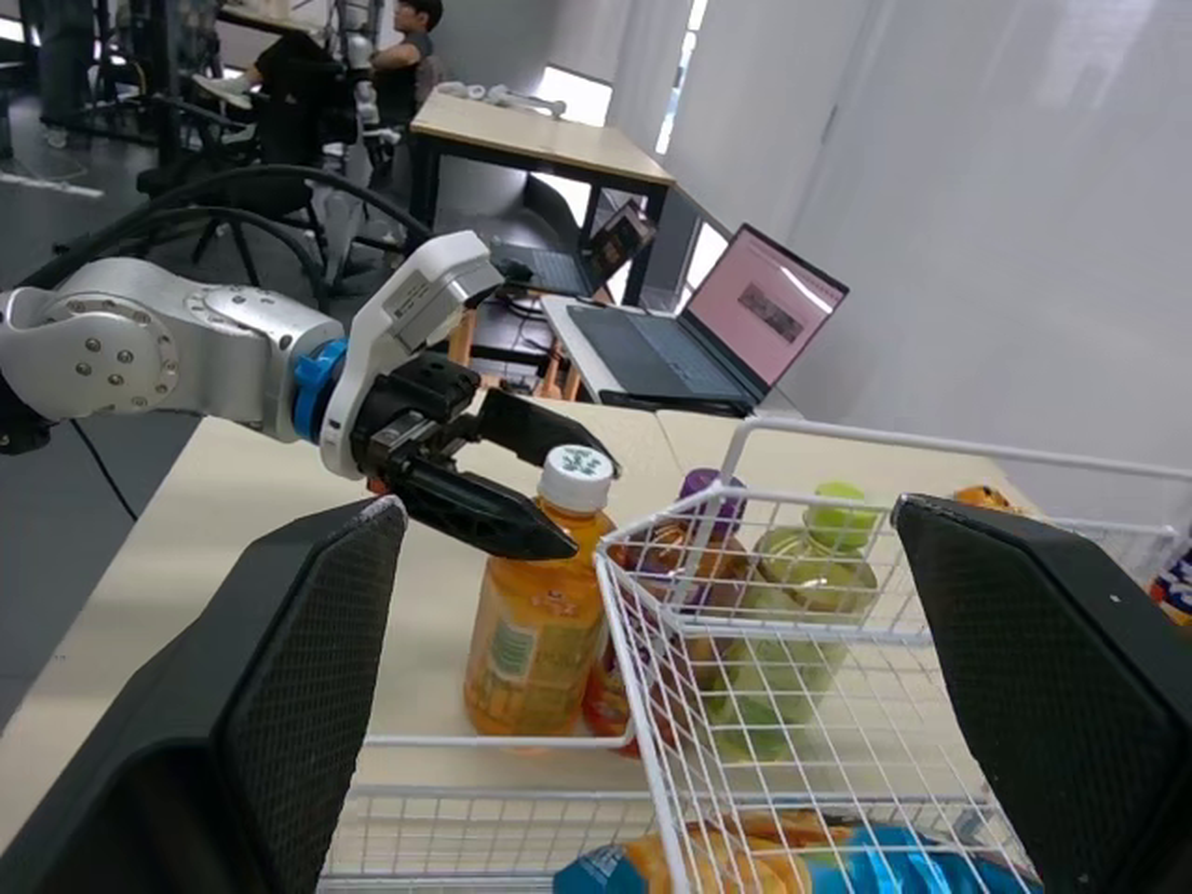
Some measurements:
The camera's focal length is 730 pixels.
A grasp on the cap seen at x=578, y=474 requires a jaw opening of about 2.9 cm.
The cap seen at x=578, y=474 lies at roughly 30.6 cm from the camera.
